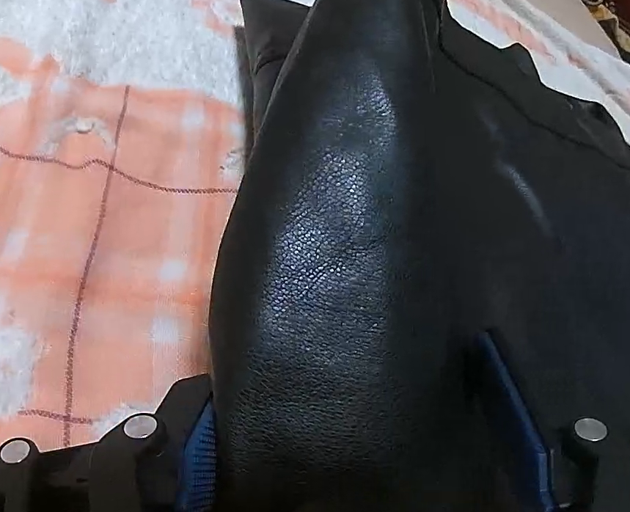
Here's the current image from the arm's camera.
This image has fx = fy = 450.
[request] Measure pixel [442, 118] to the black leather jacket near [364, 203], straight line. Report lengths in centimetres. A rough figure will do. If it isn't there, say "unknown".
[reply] 9
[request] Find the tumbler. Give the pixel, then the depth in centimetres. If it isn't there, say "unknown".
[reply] unknown
